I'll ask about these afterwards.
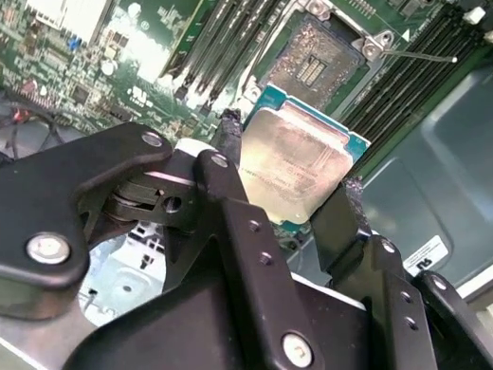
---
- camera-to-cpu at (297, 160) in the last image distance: 0.14 meters
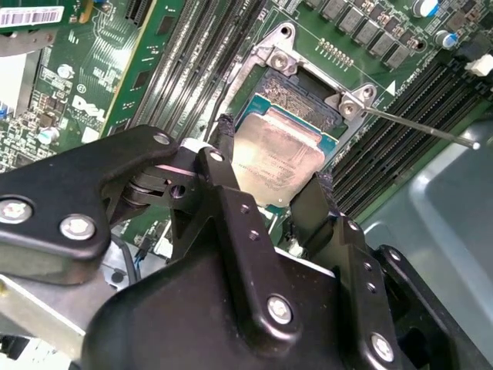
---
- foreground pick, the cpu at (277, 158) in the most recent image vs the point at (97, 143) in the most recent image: the point at (97, 143) in the most recent image
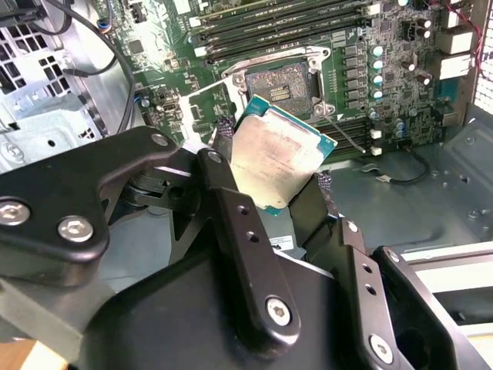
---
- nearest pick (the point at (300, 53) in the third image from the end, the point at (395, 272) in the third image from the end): the point at (395, 272) in the third image from the end
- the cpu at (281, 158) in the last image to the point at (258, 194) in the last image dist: 0.02 meters
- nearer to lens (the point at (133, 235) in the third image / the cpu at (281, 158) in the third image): the cpu at (281, 158) in the third image
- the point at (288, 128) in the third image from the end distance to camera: 0.13 meters
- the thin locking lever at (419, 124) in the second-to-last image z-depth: 0.13 meters
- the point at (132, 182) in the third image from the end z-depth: 0.10 meters
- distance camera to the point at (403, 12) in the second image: 0.15 meters
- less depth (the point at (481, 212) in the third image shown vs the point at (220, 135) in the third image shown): the point at (220, 135) in the third image shown
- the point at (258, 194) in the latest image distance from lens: 0.15 meters
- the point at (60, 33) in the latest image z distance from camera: 0.26 meters
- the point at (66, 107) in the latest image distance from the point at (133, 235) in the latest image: 0.14 meters
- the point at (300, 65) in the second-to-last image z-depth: 0.16 meters
